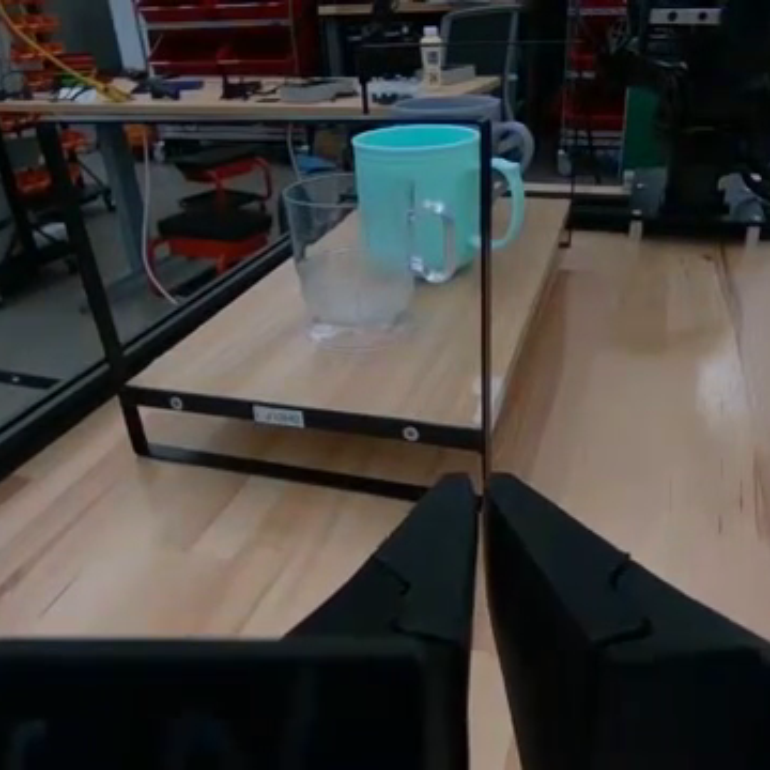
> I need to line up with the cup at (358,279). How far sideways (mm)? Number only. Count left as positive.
+55
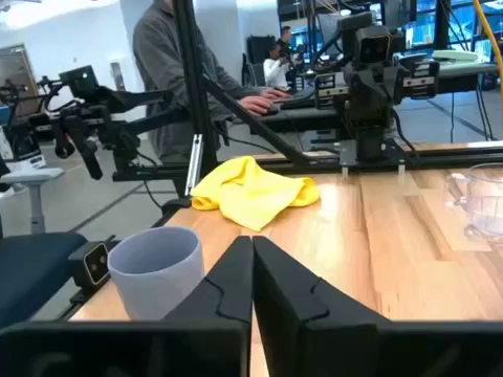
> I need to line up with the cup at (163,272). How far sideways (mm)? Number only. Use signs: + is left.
+59
